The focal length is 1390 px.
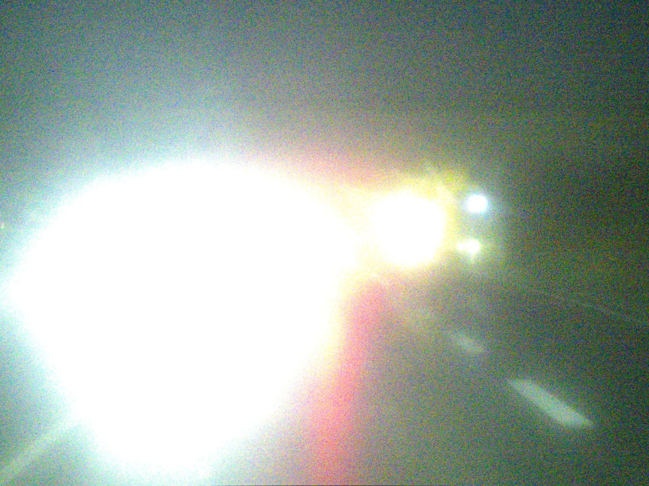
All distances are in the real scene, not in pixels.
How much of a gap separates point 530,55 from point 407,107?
17.6 feet

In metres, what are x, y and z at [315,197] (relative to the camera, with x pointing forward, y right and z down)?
(26.83, -0.17, -0.87)

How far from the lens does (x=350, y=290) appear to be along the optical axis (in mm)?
26963

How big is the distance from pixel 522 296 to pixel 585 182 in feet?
17.3

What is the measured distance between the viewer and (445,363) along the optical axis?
57.3 meters

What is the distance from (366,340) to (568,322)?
31.2m

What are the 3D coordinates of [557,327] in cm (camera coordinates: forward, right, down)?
(5665, 950, 344)

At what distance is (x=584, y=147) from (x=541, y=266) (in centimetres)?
514

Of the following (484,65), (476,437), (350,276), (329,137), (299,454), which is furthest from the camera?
(329,137)

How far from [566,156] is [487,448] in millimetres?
48039

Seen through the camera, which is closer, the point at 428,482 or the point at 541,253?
the point at 428,482

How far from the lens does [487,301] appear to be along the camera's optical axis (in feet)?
188

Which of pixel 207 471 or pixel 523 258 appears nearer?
pixel 207 471

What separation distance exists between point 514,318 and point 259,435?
48042mm

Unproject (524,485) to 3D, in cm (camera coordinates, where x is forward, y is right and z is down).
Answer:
(817, 118, 142)

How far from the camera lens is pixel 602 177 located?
56472 mm

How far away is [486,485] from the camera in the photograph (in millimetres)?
8010

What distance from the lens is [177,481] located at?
8.23 m

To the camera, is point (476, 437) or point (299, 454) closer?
point (299, 454)

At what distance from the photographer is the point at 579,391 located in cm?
1197

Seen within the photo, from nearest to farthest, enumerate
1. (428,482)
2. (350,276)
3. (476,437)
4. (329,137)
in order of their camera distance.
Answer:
1. (428,482)
2. (476,437)
3. (350,276)
4. (329,137)

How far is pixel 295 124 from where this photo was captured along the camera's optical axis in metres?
62.7

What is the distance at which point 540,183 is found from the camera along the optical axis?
5685 cm
